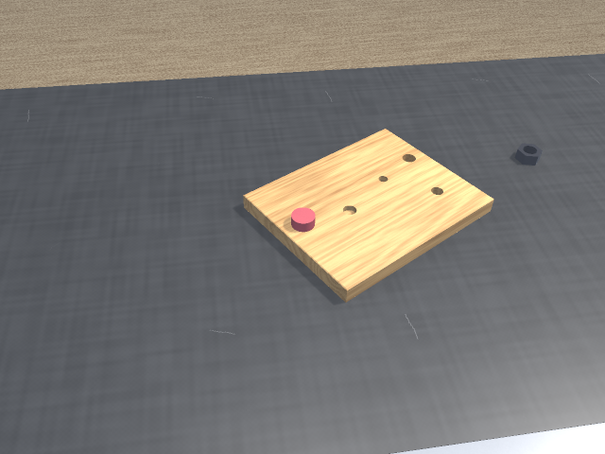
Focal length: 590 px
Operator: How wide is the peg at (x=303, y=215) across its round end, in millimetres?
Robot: 15mm.
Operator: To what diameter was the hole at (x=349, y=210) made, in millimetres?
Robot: 9mm.
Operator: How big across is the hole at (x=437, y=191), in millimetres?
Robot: 8mm.
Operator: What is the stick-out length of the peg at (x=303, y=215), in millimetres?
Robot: 7mm.
